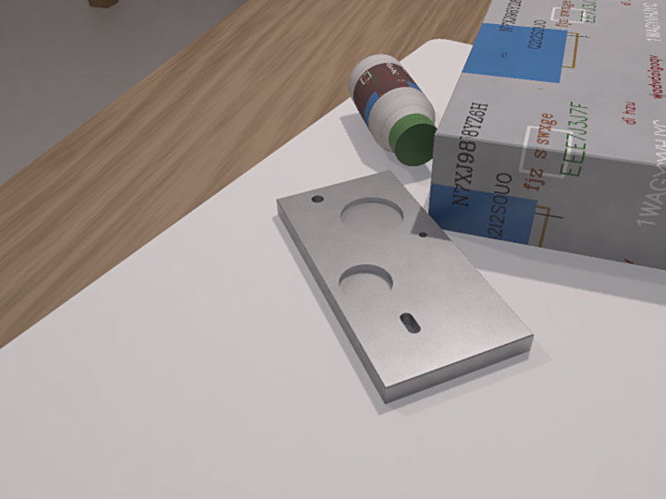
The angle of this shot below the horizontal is 41 degrees.
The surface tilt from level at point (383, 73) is 12 degrees.
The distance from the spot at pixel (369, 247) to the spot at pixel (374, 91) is 5 inches.
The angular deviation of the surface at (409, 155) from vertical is 0 degrees.
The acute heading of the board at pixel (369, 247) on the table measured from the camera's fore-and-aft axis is 20 degrees.
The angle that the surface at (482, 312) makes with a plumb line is 90 degrees.
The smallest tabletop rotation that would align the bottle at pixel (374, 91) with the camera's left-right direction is 77 degrees.
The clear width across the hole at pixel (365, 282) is 1 inch.
